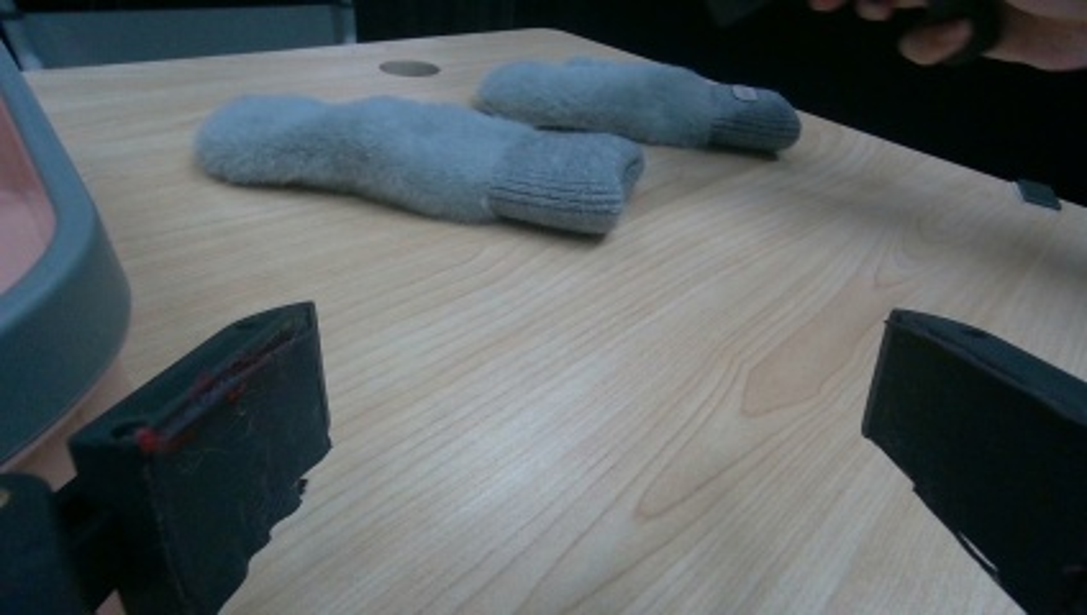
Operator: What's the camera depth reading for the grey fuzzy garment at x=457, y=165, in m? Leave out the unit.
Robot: 0.266
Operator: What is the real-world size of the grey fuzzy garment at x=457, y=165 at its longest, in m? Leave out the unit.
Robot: 0.215
